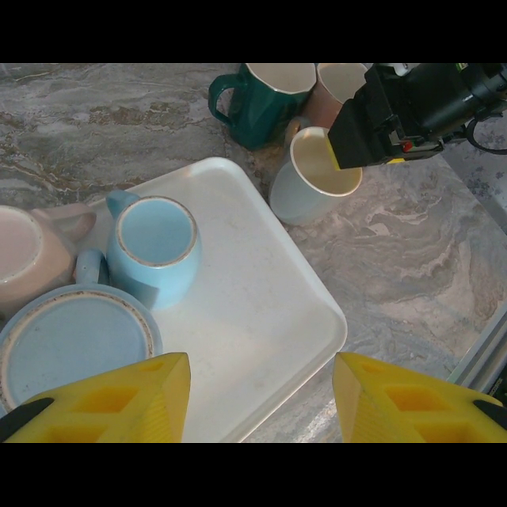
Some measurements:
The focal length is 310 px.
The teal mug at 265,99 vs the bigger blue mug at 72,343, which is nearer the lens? the bigger blue mug
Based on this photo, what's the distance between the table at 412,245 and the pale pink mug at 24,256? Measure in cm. 45 cm
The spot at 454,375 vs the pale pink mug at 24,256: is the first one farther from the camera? yes
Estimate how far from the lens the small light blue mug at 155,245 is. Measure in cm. 22 cm
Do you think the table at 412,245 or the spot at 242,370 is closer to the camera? the spot at 242,370
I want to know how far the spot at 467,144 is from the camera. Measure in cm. 57 cm
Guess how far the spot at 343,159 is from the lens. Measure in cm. 28 cm
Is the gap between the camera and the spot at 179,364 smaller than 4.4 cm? no
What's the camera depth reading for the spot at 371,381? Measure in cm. 7 cm
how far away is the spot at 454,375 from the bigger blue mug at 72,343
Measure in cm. 43 cm
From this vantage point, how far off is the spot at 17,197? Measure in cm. 30 cm
